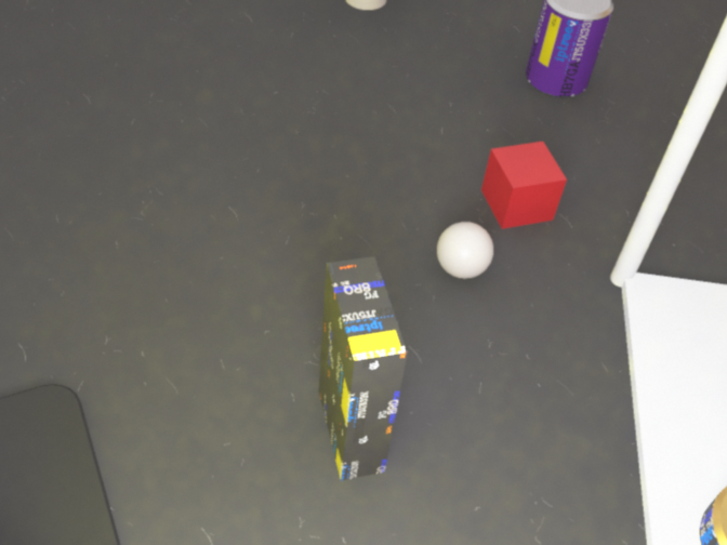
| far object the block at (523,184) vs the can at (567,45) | can |
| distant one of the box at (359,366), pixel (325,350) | pixel (325,350) |
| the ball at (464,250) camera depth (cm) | 77.5 |
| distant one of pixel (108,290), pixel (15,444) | pixel (108,290) |
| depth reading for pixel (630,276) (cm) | 80.9 |
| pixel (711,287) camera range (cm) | 81.3 |
